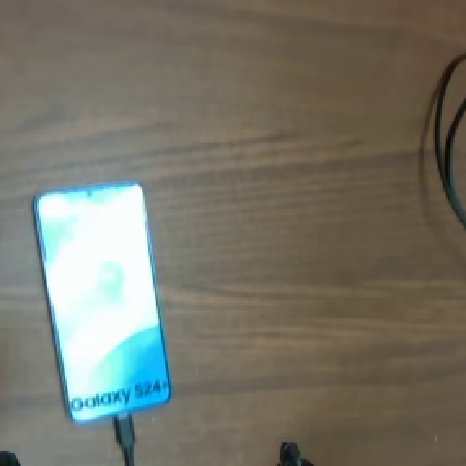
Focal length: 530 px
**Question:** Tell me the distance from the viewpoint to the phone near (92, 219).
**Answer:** 36 centimetres

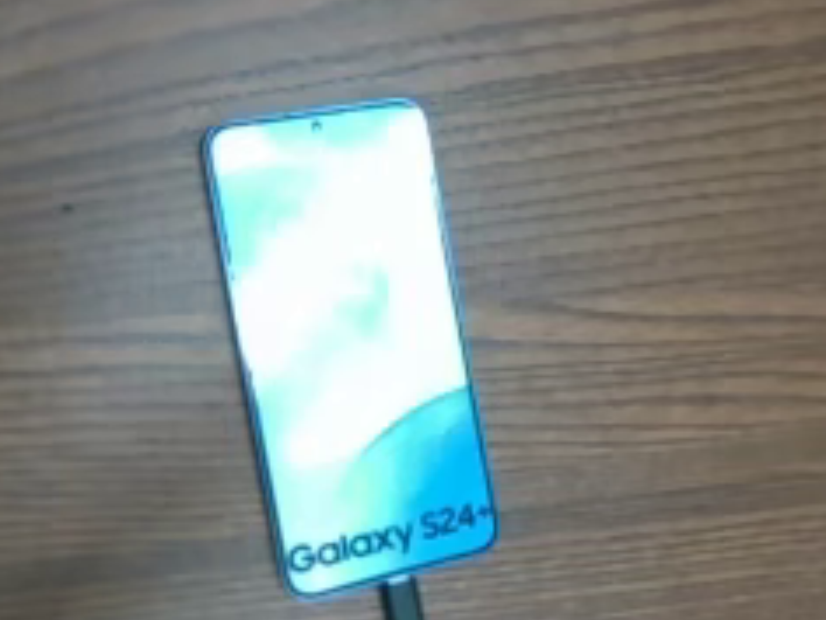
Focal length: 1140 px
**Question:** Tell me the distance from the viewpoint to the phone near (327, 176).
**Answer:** 38 centimetres

